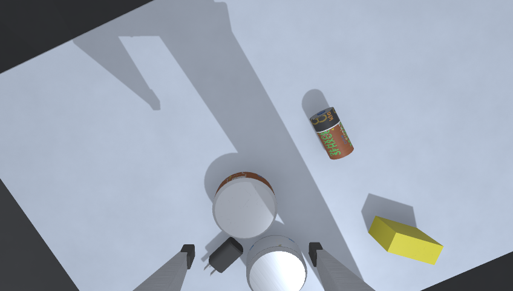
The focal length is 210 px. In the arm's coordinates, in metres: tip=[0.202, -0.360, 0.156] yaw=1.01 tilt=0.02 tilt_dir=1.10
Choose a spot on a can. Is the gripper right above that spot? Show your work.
Can: at (244, 205)
Going straight down, the gripper lands at: (250, 199)
Gap right in the picture ≈ -0.007 m
Gap up in the picture ≈ -0.008 m
Picture right, in the arm's axes = (cos(yaw), sin(yaw)) = (cos(1.01), sin(1.01)) = (0.532, 0.847)
Picture up, in the arm's axes = (-sin(yaw), cos(yaw)) = (-0.847, 0.532)
Move = gap right · picture right + gap up · picture up = -0.007 · (0.532, 0.847) + (-0.008) · (-0.847, 0.532) = (0.003, -0.010) m
Target = tip + move = (0.202, -0.360) + (0.003, -0.010) = (0.205, -0.370) m
Length of the move = √(0.003² + (-0.010)²) = 0.010 m
Lined up (within 0.02 m)? 0.010 < 0.02, so yes
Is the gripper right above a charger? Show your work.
Charger: at (225, 255)
Going straight down, the gripper lands at: (250, 199)
Gap right in the picture ≈ -0.035 m
Gap up in the picture ≈ -0.089 m
Picture right, in the arm's axes = (cos(yaw), sin(yaw)) = (cos(1.01), sin(1.01)) = (0.532, 0.847)
Picture up, in the arm's axes = (-sin(yaw), cos(yaw)) = (-0.847, 0.532)
Move = gap right · picture right + gap up · picture up = -0.035 · (0.532, 0.847) + (-0.089) · (-0.847, 0.532) = (0.057, -0.077) m
Target = tip + move = (0.202, -0.360) + (0.057, -0.077) = (0.259, -0.437) m
Length of the move = √(0.057² + (-0.077)²) = 0.096 m
Lined up (within 0.02 m)? 0.096 ≥ 0.02, so no
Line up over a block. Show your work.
Block: at (405, 240)
Going straight down, the gripper lands at: (250, 199)
Gap right in the picture ≈ 0.204 m
Gap up in the picture ≈ -0.057 m
Picture right, in the arm's axes = (cos(yaw), sin(yaw)) = (cos(1.01), sin(1.01)) = (0.532, 0.847)
Picture up, in the arm's axes = (-sin(yaw), cos(yaw)) = (-0.847, 0.532)
Move = gap right · picture right + gap up · picture up = 0.204 · (0.532, 0.847) + (-0.057) · (-0.847, 0.532) = (0.157, 0.142) m
Target = tip + move = (0.202, -0.360) + (0.157, 0.142) = (0.359, -0.218) m
Length of the move = √(0.157² + 0.142²) = 0.212 m
Lined up before the move (within 0.02 m)? 0.212 ≥ 0.02, so no
